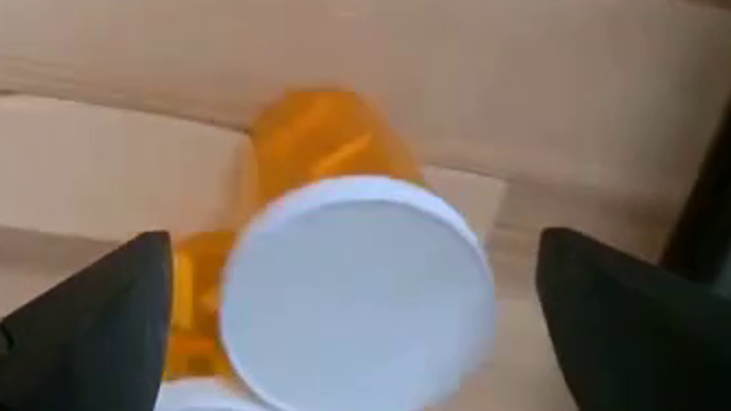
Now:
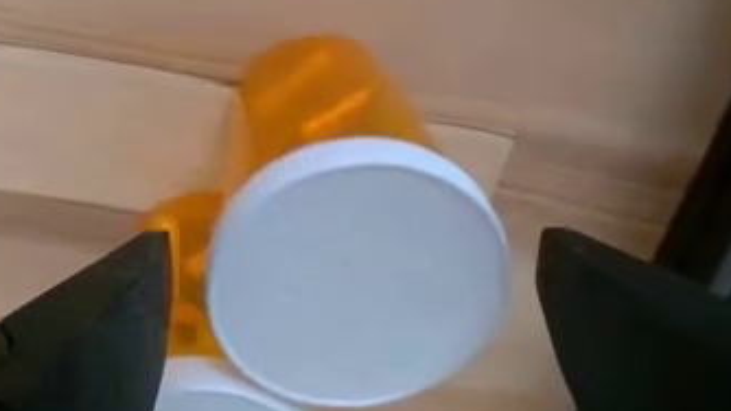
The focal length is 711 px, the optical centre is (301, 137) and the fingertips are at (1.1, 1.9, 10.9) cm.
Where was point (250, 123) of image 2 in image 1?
[260, 165]
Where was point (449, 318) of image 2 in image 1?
[439, 333]
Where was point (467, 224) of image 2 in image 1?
[456, 257]
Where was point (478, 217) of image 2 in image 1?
[466, 250]
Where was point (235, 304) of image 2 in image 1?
[244, 327]
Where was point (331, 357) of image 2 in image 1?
[331, 371]
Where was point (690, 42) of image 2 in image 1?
[669, 91]
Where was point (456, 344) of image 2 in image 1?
[446, 363]
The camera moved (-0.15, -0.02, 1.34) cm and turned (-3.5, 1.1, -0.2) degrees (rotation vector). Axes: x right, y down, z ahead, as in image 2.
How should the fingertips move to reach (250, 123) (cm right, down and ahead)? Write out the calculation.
Same point in image 1: (260, 165)
Lens distortion: small
Without the rotation = (260, 165) rotated by (3.5, -1.1, 0.2) degrees = (246, 121)
Parallax in x = 246 − 250 = -4 px, too small to triangulate
Estimated depth ≈ 15.0 cm
Right of the camera = (x − centre x) × depth / focal length = (250 − 301) × 15.0 / 711 = -1.1 cm
Down from the camera = (y − centre y) × depth / focal length = (123 − 137) × 15.0 / 711 = -0.3 cm
From the fingertips = (right, down, depth) − fingertips = (-1.1, -0.3, 15.0) − (1.1, 1.9, 10.9) = (-2.2, -2.2, 4.1) cm
Is that point where the fingertips would close? no
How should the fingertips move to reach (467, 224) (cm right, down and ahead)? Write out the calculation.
Same point in image 1: (456, 257)
Lens distortion: small
Without the rotation = (456, 257) rotated by (3.5, -1.1, 0.2) degrees = (440, 213)
Parallax in x = 440 − 467 = -27 px
Pixels from centre = 440 − 301 = 139 px
Depth = (focal length × move right − pixels from centre × move ahead) / parallax = (711 × (-0.15) − 139 × 1.34) / (-27) = (-106.65 − 186.26) / (-27) = -292.91 / (-27) = 10.8 cm
Right of the camera = (x − centre x) × depth / focal length = (467 − 301) × 10.8 / 711 = 2.5 cm
Down from the camera = (y − centre y) × depth / focal length = (224 − 137) × 10.8 / 711 = 1.3 cm
From the fingertips = (right, down, depth) − fingertips = (2.5, 1.3, 10.8) − (1.1, 1.9, 10.9) = (1.4, -0.6, -0.1) cm
Is that point where the fingertips would close? yes
